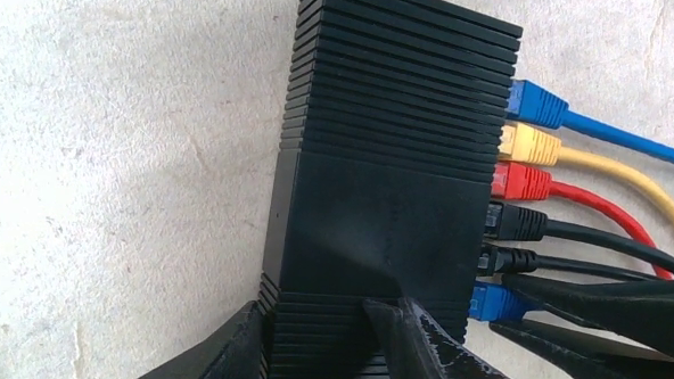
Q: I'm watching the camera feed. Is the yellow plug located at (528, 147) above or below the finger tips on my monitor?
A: Above
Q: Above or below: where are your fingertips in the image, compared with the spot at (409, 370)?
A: Above
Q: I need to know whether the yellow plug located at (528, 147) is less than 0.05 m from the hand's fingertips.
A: No
